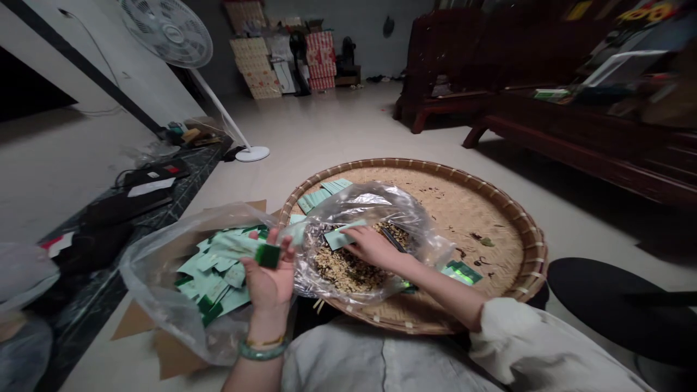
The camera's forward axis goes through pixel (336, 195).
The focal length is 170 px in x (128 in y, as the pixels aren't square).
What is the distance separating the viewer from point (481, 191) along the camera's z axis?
0.552 metres

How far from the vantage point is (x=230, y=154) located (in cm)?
176.0

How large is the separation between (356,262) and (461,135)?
207.6cm

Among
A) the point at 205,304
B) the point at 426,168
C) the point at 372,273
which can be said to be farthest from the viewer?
the point at 426,168

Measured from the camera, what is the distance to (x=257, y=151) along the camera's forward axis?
176.4cm

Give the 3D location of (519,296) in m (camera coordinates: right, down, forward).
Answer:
(0.331, 0.242, 0.307)

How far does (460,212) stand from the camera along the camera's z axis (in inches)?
21.06

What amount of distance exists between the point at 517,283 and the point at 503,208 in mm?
264

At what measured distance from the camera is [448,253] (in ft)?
1.089

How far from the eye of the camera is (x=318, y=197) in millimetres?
604

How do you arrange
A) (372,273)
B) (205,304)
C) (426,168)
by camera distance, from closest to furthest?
(372,273), (205,304), (426,168)

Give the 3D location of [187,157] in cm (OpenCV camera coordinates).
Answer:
(-146.8, -50.1, 167.4)

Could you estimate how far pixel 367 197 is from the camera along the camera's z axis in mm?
384

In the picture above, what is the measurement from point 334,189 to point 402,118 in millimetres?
2058

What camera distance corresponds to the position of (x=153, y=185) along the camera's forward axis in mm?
1271

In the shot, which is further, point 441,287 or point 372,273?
point 372,273

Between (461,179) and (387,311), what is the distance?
572 millimetres

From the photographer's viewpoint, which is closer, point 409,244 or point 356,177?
point 409,244

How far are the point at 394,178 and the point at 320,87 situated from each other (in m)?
4.606

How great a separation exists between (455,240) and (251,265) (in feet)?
1.635

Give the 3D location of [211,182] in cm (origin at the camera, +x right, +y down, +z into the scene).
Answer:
(-111.8, -14.9, 151.3)

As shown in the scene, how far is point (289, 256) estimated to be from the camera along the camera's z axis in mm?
303
